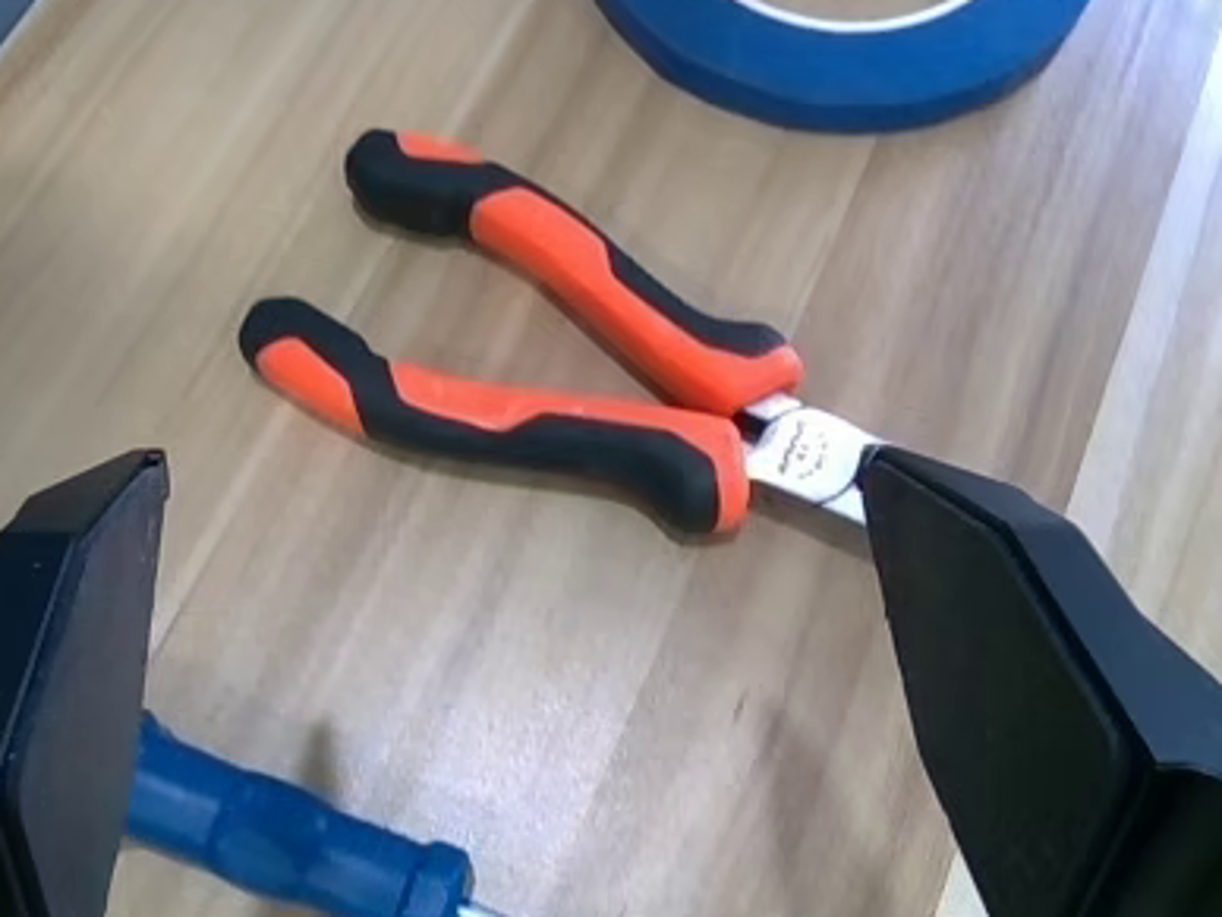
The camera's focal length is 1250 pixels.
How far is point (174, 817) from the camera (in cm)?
20.0
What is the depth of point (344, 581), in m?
0.23
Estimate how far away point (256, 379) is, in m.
0.24
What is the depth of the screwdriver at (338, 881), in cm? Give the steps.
Real size ≈ 1.5 cm
Opposite edges: (324, 915), (364, 822)
Size in pixels = √((364 - 324)² + (915 - 822)²) = 101 px
Depth = focal length · real size / size in pixels = 1250 · 1.5 / 101 = 18.6 cm
